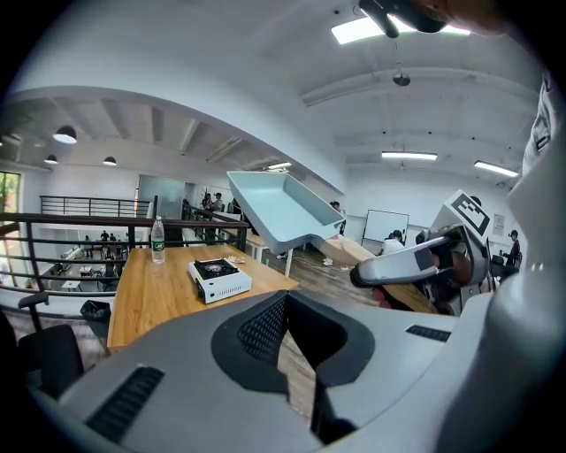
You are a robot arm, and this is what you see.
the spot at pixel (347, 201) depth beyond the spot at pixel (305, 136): 5.9 feet.
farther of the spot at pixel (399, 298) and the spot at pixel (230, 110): The spot at pixel (230, 110).
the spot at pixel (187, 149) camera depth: 14.3 feet.
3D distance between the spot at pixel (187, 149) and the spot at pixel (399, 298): 22.2 feet.
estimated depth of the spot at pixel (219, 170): 19.1 feet.
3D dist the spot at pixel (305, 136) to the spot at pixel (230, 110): 5.0 feet.
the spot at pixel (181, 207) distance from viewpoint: 17.6 feet.
